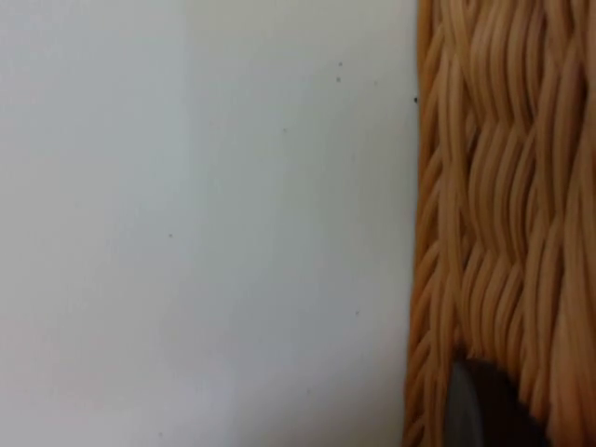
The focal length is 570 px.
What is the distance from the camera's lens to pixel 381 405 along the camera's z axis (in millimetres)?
148

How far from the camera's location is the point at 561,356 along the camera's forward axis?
0.088 meters

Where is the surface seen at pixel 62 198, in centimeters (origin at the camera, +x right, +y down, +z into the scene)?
(-4.6, -0.7, 11.0)

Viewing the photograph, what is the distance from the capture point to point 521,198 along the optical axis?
0.092 m

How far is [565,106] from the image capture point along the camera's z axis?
0.265ft

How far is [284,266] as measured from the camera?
0.132 metres

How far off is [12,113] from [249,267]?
5.6 cm

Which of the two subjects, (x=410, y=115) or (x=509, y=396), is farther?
(x=410, y=115)

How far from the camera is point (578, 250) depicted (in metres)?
0.085

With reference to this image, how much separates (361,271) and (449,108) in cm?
4.5

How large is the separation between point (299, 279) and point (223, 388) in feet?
0.101

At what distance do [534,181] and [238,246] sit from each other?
63 millimetres

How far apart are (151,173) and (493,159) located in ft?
0.214

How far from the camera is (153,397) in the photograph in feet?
0.416

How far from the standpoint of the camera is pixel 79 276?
0.113 metres

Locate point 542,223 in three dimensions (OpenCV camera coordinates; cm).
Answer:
(3.7, -0.2, 8.8)

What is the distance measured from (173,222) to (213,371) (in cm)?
3.7

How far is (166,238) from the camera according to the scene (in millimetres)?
118

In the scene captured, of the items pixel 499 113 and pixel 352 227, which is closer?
pixel 499 113

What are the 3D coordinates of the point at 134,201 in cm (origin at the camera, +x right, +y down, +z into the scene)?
(-3.3, -0.7, 11.5)
